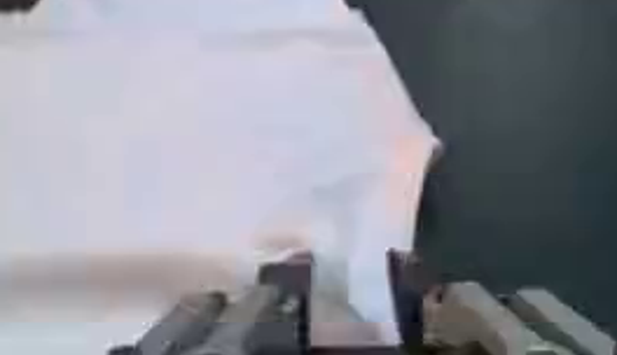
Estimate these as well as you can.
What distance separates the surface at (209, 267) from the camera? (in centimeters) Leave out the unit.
27.2

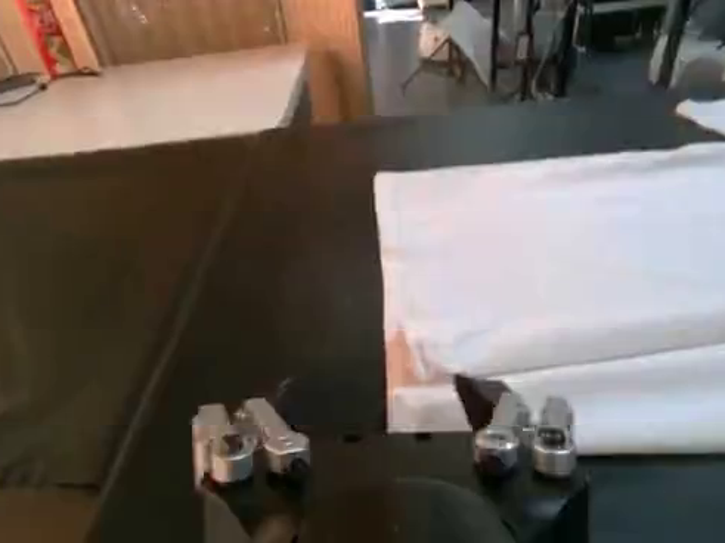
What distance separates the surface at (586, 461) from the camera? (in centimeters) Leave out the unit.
24.8

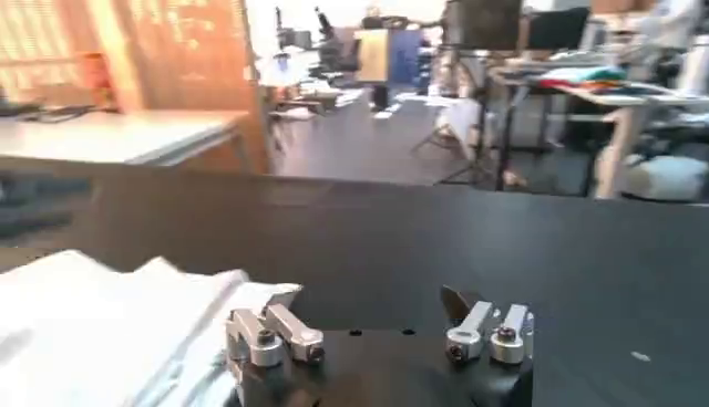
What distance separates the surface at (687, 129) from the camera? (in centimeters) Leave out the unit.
122.3

